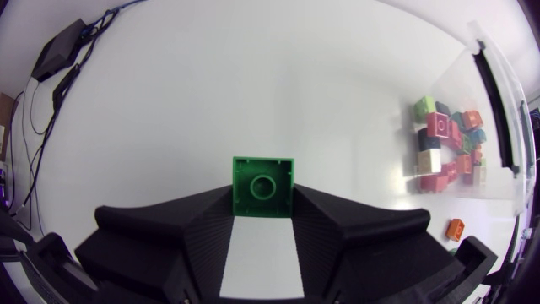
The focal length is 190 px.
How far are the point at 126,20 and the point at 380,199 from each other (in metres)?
0.56

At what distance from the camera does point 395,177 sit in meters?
0.20

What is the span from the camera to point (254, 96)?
226mm

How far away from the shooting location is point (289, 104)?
8.80 inches

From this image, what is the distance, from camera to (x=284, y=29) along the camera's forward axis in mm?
256

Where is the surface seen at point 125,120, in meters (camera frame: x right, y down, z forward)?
(-0.192, -0.025, 0.219)

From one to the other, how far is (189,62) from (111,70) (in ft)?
0.53

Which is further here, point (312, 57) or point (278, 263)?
point (312, 57)

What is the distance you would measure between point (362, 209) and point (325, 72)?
0.22 m

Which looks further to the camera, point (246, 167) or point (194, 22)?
point (194, 22)

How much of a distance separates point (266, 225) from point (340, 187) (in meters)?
0.09

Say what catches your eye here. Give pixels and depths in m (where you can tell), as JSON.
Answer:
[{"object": "black box", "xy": [58, 52]}, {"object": "green brick", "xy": [263, 181], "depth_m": 0.099}]

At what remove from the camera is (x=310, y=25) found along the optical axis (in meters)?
0.26

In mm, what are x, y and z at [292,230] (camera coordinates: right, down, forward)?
(33, 100, 187)

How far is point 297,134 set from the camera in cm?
21.4

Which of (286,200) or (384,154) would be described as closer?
(286,200)

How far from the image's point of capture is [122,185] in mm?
196

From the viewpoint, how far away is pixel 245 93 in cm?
22.7
